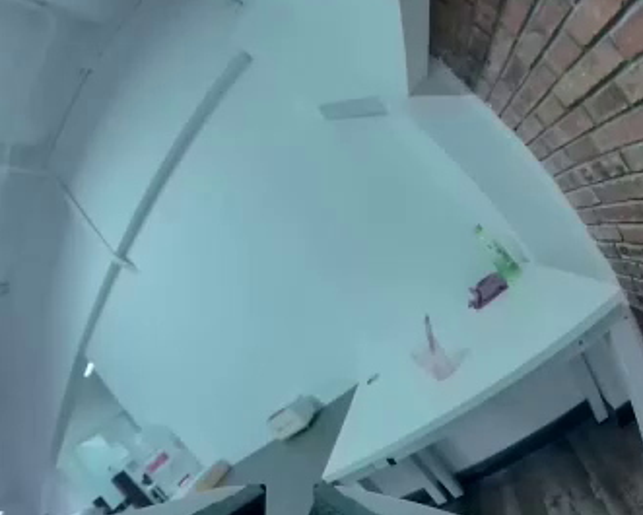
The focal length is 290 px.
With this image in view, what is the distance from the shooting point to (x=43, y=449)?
2.122 meters

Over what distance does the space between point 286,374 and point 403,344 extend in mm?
538

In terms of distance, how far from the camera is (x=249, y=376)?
130.2 cm

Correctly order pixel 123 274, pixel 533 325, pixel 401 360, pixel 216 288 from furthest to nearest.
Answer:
1. pixel 123 274
2. pixel 216 288
3. pixel 401 360
4. pixel 533 325

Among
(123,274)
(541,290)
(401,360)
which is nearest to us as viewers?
(541,290)

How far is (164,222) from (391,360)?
4.157 feet

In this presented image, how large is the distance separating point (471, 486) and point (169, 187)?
2.045m

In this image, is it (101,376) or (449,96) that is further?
(101,376)

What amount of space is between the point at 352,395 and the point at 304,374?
254mm

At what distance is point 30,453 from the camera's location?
2212 millimetres

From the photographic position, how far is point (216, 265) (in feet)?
4.348

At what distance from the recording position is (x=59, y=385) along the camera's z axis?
1834 millimetres

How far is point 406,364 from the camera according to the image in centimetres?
93.4

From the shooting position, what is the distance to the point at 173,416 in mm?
1486

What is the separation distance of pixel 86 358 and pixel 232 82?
212.8 cm

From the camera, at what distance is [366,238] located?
113.4 centimetres

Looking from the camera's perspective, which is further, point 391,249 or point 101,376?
point 101,376

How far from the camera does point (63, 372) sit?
1.783 metres

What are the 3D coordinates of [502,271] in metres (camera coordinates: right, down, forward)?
(0.568, 0.018, 0.880)

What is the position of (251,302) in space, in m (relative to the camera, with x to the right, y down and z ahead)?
(-0.312, 0.193, 1.281)

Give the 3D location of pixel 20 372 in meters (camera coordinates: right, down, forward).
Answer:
(-3.221, 0.989, 2.010)

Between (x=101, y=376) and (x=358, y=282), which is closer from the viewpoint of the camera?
(x=358, y=282)

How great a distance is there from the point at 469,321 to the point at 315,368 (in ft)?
2.169
